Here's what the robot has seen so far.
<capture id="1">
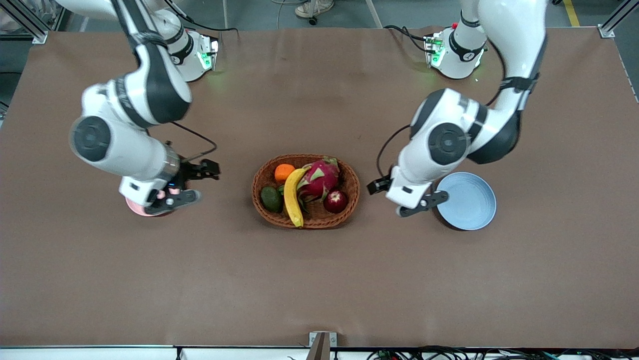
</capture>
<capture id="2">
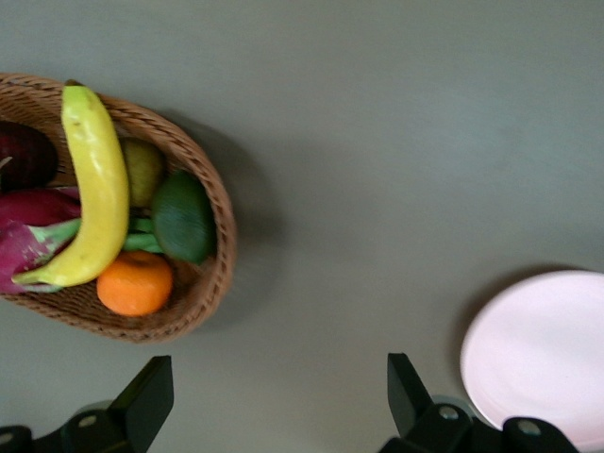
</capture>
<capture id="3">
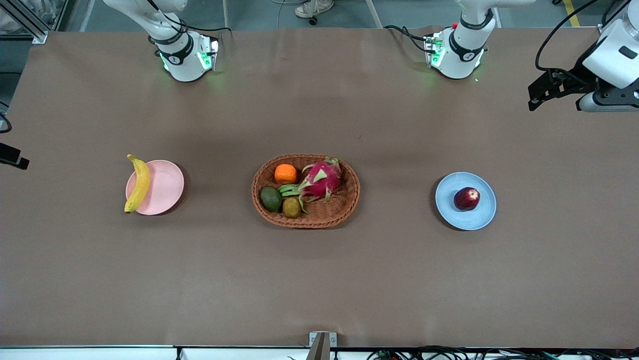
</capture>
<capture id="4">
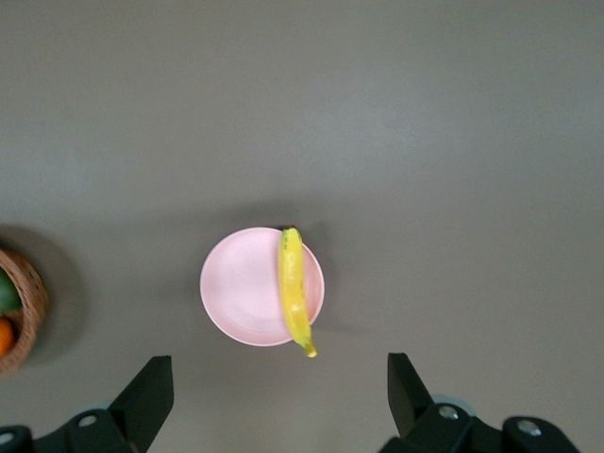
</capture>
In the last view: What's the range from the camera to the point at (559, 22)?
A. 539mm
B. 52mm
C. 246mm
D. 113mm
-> A. 539mm
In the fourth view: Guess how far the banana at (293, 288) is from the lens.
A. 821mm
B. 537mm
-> B. 537mm
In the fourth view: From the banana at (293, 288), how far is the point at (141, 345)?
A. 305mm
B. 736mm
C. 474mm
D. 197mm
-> A. 305mm
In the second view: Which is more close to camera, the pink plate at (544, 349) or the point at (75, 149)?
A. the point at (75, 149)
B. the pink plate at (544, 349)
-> A. the point at (75, 149)
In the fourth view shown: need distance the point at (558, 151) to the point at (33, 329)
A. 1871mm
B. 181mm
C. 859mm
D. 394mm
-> C. 859mm
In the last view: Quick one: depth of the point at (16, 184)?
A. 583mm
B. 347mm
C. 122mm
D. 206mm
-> A. 583mm
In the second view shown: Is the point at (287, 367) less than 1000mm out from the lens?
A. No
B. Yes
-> B. Yes
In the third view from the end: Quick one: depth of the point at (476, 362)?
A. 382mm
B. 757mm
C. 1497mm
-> A. 382mm
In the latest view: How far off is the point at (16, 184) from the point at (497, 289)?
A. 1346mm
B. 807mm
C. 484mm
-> B. 807mm
